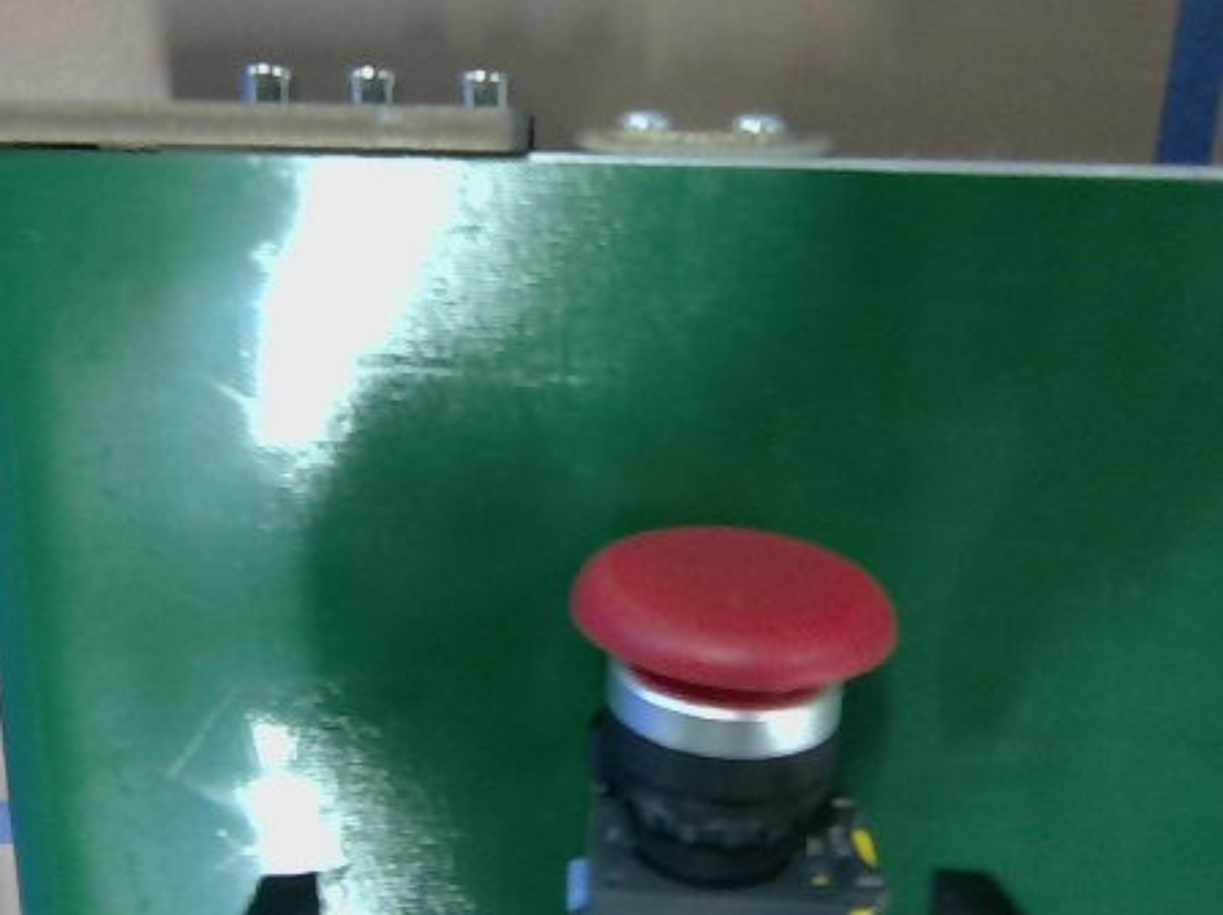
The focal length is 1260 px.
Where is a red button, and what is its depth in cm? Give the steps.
Position in the image: (734, 614)
Opposite edges: (573, 588), (895, 642)
Apparent span = √((895 - 573)² + (642 - 588)²) = 326 px
Real span ≈ 4.4 cm
Distance from the camera = focal length × real span / apparent span = 1260 × 4.4 / 326 = 17.0 cm
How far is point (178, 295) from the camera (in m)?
0.168
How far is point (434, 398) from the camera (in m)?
0.170
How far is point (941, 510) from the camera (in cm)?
17.2
